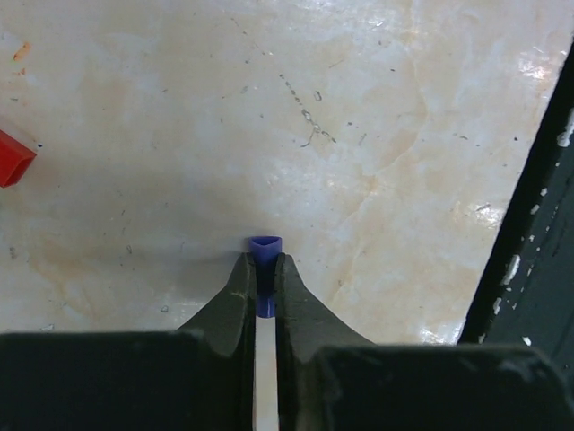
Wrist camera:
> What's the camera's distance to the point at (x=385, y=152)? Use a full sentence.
The camera depth at the point at (x=385, y=152) is 15.3 cm.
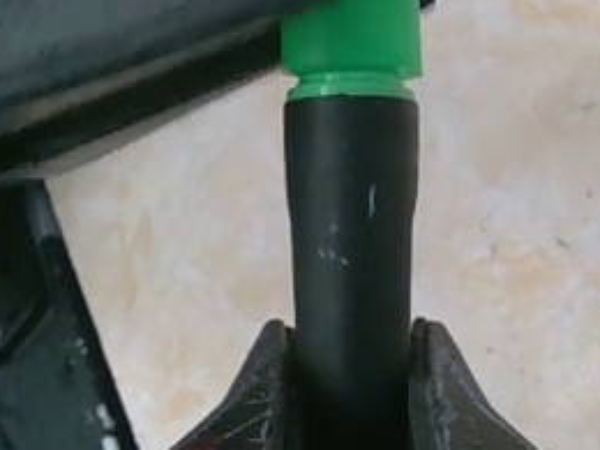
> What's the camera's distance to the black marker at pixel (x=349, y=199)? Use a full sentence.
The camera depth at the black marker at pixel (x=349, y=199) is 11.5 cm.
